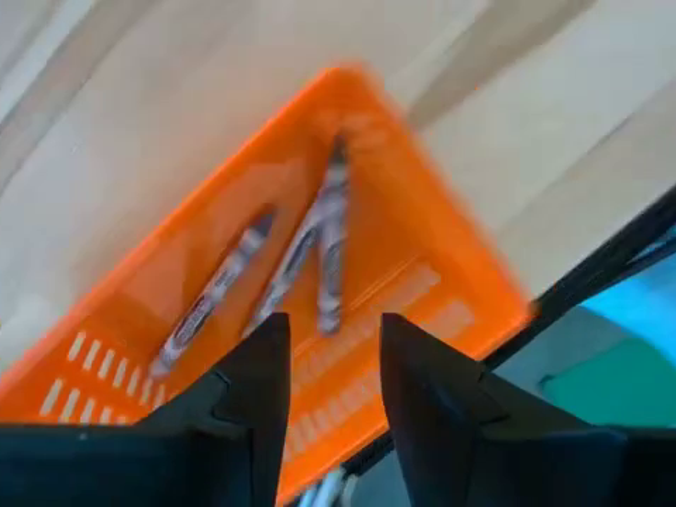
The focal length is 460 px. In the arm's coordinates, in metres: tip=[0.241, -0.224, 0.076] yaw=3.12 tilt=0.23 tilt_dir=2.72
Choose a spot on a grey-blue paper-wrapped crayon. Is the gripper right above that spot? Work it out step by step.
Grey-blue paper-wrapped crayon: pixel (252, 240)
Where the gripper would land: (276, 214)
Error right in the image ~ -0.011 m
Error up in the image ~ -0.010 m
Image right, in the arm's axes = (cos(yaw), sin(yaw)) = (cos(3.12), sin(3.12)) = (-1.000, 0.022)
Image up, in the arm's axes = (-sin(yaw), cos(yaw)) = (-0.022, -1.000)
Move = error right * image right + error up * image up = -0.011 * (-1.000, 0.022) + (-0.010) * (-0.022, -1.000) = (0.011, 0.010) m
New position = tip + move = (0.241, -0.224) + (0.011, 0.010) = (0.252, -0.214) m
Length of the move = sqrt(0.011**2 + 0.010**2) = 0.015 m
Lined up (within 0.02 m)? 0.015 < 0.02, so yes
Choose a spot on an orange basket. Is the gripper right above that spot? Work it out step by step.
Orange basket: pixel (424, 272)
Where the gripper would land: (276, 214)
Error right in the image ~ 0.064 m
Error up in the image ~ -0.029 m
Image right, in the arm's axes = (cos(yaw), sin(yaw)) = (cos(3.12), sin(3.12)) = (-1.000, 0.022)
Image up, in the arm's axes = (-sin(yaw), cos(yaw)) = (-0.022, -1.000)
Move = error right * image right + error up * image up = 0.064 * (-1.000, 0.022) + (-0.029) * (-0.022, -1.000) = (-0.063, 0.030) m
New position = tip + move = (0.241, -0.224) + (-0.063, 0.030) = (0.178, -0.194) m
Length of the move = sqrt((-0.063)**2 + 0.030**2) = 0.070 m
Lined up (within 0.02 m)? 0.070 >= 0.02, so no
